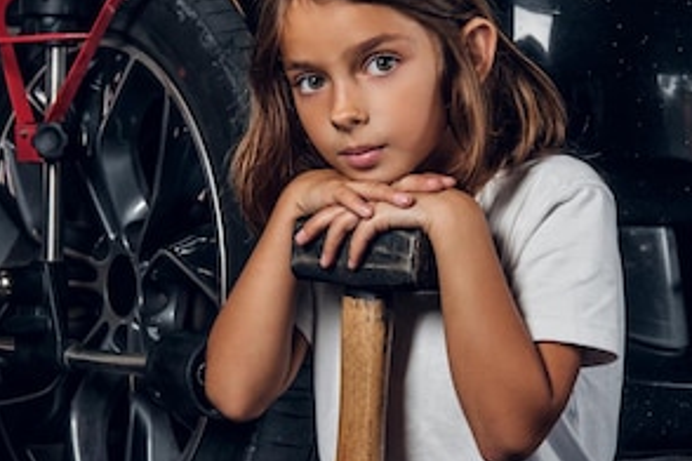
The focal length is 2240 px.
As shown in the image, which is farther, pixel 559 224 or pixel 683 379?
pixel 683 379

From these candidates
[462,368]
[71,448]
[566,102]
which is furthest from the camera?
[71,448]

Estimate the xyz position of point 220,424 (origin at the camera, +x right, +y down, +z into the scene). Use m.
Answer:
(-0.13, 0.20, 2.35)

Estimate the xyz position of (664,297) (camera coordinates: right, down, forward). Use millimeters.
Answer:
(318, 67, 2222)

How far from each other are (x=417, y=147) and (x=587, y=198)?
0.14 m

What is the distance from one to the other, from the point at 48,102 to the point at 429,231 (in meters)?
1.08

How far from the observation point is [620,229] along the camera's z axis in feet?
7.24

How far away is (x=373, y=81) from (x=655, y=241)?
21.3 inches

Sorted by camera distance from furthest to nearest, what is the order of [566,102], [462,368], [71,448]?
[71,448] > [566,102] > [462,368]

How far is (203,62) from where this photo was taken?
7.92 ft

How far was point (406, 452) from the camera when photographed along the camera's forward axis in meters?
1.84

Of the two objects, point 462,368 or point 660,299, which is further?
point 660,299

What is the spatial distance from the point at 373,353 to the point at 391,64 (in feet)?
0.76

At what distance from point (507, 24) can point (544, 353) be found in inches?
21.7

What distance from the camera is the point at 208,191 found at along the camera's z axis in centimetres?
242

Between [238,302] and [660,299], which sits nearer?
[238,302]

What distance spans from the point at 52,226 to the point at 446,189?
1.00m

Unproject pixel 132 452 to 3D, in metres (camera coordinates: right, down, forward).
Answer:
(-0.24, 0.25, 2.56)

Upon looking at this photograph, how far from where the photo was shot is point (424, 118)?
5.81 feet

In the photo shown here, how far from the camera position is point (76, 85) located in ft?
8.51

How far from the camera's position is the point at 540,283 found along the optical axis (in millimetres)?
1751

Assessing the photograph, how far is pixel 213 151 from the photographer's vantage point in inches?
94.0

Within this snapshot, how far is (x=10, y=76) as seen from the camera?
106 inches
